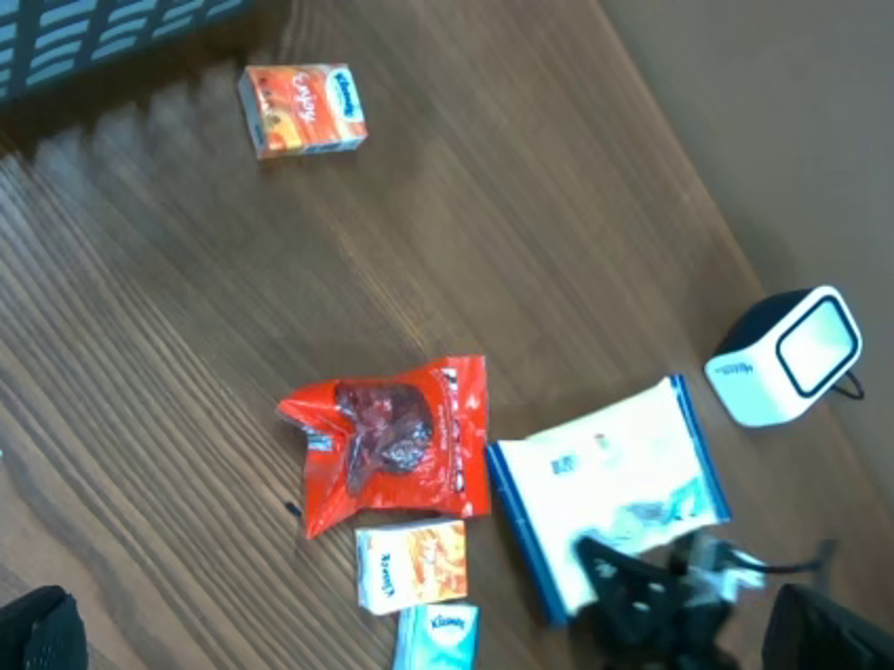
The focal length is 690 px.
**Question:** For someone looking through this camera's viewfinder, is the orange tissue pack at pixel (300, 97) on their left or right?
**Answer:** left

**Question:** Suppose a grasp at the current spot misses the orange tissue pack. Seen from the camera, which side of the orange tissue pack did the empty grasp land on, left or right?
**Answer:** right

